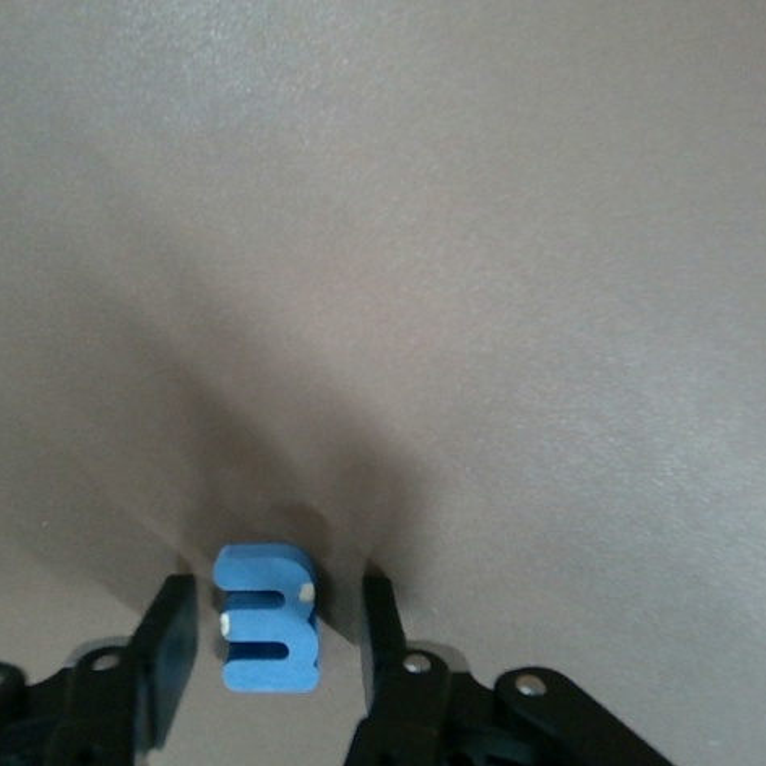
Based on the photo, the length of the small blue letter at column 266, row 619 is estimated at 37 millimetres.
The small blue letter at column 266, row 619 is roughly 23 millimetres across.
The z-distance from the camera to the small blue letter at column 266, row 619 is 148 millimetres.
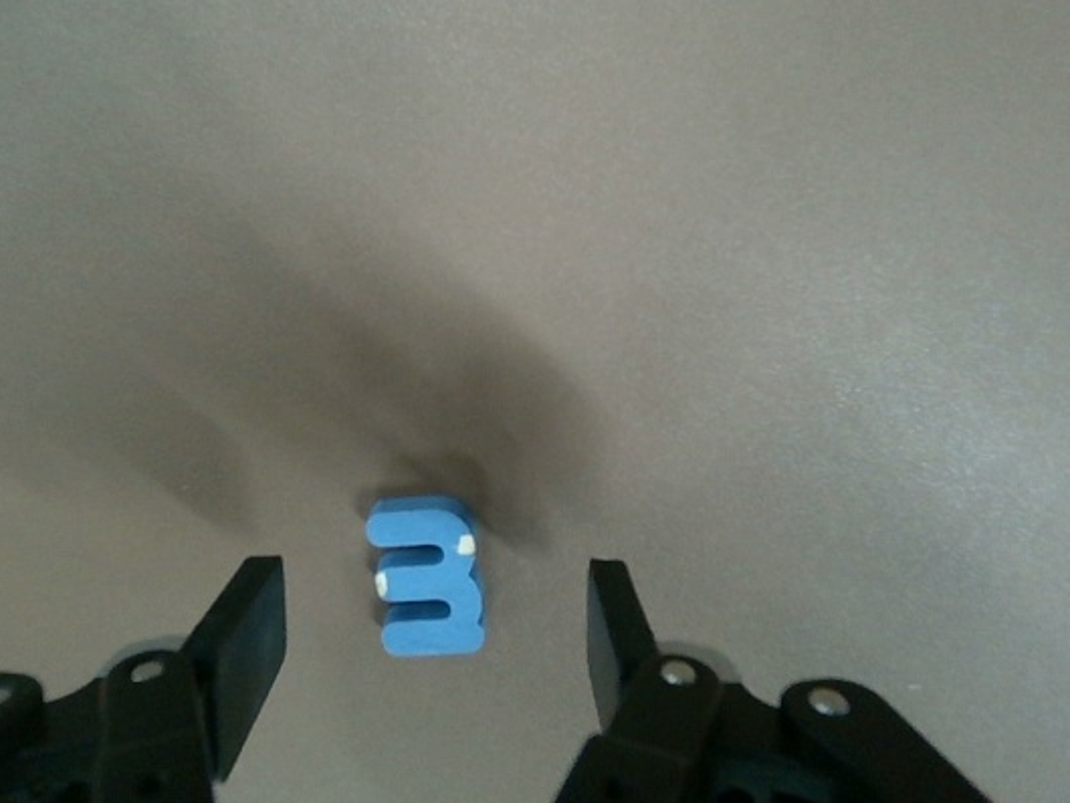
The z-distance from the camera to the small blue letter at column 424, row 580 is 174 millimetres.
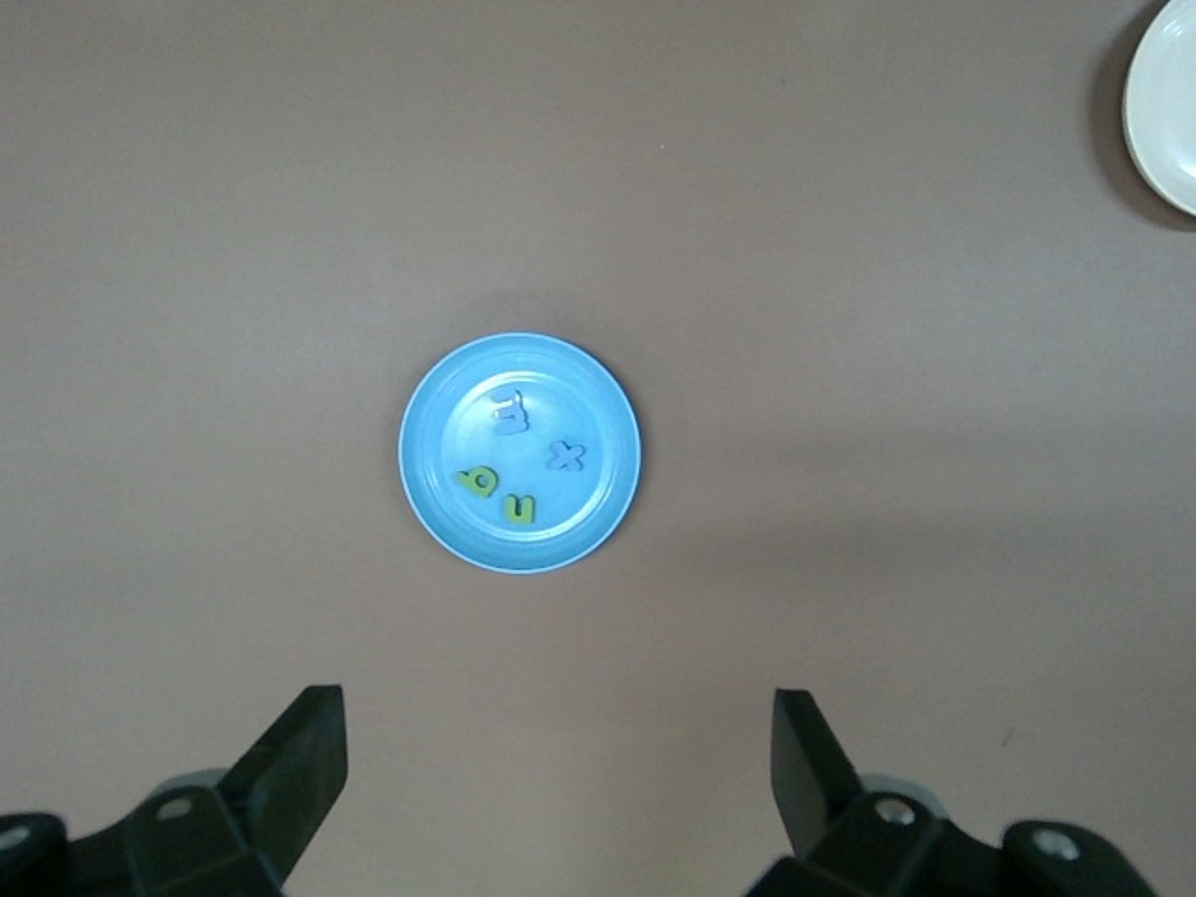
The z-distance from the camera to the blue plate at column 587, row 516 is 617 millimetres.
